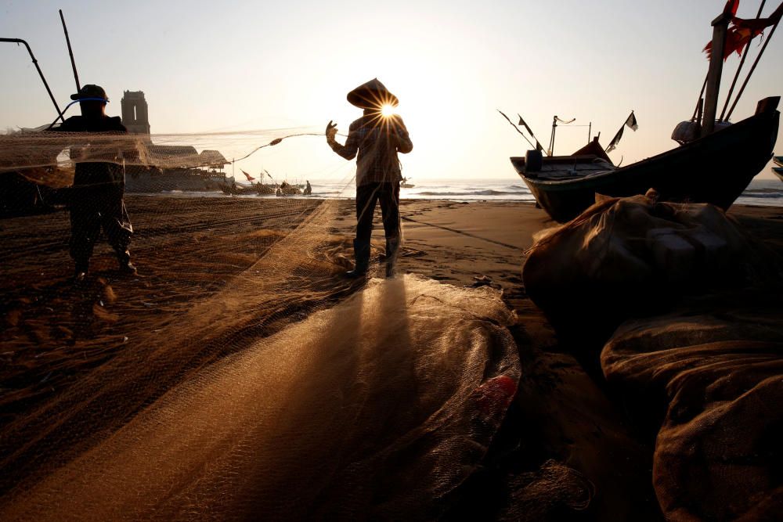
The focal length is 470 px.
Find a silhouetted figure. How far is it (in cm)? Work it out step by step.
Location: (374, 167)
Edge pixels: (373, 80), (387, 275)
Size in pixels = √((387 − 373)² + (275 − 80)²) = 196 px
Real size ≈ 179.1 cm
Distance from the camera = focal length × real size / size in pixels = 470 × 179.1 / 196 = 429.5 cm
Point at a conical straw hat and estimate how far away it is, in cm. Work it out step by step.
Location: (372, 95)
Edge pixels: (348, 95), (396, 96)
Size in pixels = √((396 − 348)² + (96 − 95)²) = 48 px
Real size ≈ 44.4 cm
Distance from the camera = focal length × real size / size in pixels = 470 × 44.4 / 48 = 434.8 cm
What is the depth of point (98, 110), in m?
4.150
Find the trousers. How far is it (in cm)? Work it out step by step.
Location: (96, 218)
Edge pixels: (87, 261), (106, 186)
Size in pixels = √((106 − 87)² + (261 − 186)²) = 77 px
Real size ≈ 67.5 cm
Distance from the camera = focal length × real size / size in pixels = 470 × 67.5 / 77 = 412.0 cm
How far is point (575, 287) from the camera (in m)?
2.592
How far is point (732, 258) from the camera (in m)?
2.379
